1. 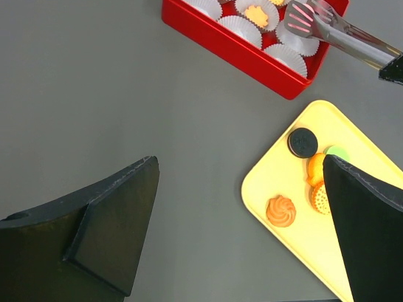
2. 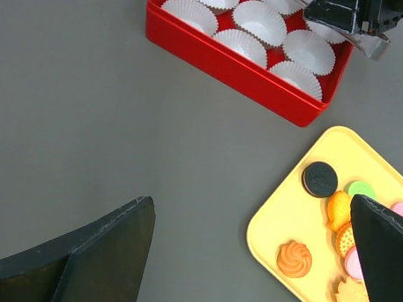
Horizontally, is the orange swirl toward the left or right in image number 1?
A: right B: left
A
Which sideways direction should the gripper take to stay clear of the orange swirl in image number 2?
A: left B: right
A
